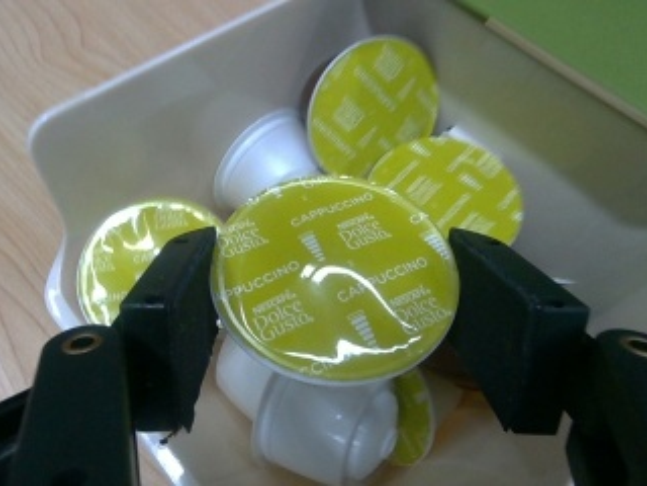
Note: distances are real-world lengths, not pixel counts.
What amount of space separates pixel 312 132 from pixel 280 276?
83 millimetres

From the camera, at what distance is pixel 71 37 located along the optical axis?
27.2cm

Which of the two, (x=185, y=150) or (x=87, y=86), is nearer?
(x=185, y=150)

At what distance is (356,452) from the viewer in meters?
0.13

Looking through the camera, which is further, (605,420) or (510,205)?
(510,205)

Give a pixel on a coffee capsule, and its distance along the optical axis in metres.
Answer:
[334, 276], 0.084 metres

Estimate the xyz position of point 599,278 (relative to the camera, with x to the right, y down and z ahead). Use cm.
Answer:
(9.0, 1.2, 15.1)

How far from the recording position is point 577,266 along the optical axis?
159mm

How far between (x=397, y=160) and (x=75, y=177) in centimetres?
10.8

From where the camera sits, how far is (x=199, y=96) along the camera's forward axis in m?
0.14

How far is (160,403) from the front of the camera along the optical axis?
0.07 meters

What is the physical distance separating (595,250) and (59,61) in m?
0.30

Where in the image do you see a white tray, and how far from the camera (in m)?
(110,112), 0.116 m

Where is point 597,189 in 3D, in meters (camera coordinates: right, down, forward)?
(0.086, -0.017, 0.146)

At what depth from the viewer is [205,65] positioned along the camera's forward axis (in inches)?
5.11

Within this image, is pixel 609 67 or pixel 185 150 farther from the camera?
pixel 185 150

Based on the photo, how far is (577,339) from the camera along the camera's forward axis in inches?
2.87

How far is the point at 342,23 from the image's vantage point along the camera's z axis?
161mm

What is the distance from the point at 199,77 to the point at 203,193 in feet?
0.17
